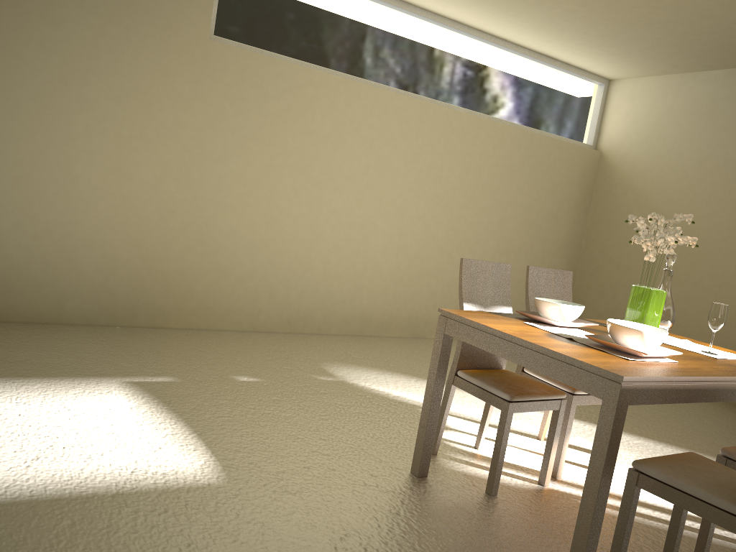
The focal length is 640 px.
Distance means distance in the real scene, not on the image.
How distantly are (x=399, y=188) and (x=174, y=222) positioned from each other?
80.3 inches

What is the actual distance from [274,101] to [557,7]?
7.82 ft

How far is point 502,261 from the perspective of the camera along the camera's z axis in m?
6.60

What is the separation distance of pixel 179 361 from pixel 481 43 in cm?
411

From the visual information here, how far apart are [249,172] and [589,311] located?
13.5 ft

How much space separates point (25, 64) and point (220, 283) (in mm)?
2014

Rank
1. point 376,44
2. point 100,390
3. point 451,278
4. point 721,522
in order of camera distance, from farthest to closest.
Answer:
point 451,278 > point 376,44 > point 100,390 > point 721,522

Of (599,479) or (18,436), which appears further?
(18,436)

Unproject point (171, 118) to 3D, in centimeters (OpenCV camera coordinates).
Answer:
(-144, -116, 467)

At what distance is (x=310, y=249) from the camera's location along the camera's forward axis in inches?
214

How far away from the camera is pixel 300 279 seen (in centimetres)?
545

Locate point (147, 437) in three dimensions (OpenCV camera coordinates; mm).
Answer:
(-999, 732, 2891)

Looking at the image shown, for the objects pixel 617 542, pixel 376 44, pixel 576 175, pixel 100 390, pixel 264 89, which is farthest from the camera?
pixel 576 175

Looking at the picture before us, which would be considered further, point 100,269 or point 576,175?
point 576,175

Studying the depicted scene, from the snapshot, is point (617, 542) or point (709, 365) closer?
point (617, 542)

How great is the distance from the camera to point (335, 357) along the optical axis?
4.93 metres

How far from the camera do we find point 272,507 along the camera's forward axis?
2.45 m

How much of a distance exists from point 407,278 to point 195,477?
12.1 ft

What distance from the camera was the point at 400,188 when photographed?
5801mm

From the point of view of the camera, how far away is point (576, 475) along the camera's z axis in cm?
331

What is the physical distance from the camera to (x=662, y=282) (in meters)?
3.19

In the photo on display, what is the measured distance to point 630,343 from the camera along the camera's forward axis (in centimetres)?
249

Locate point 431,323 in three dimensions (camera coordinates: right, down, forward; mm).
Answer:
(626, 463, 6268)
